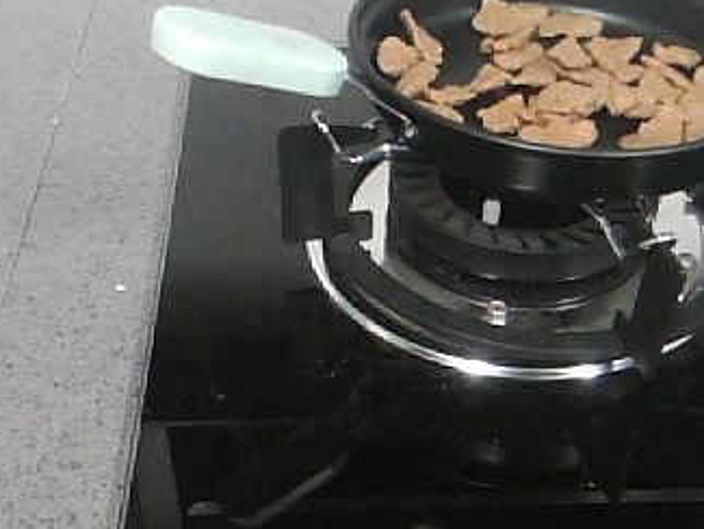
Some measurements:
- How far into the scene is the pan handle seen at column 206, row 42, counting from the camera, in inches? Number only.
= 12.6
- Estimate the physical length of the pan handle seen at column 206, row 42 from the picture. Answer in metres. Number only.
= 0.061
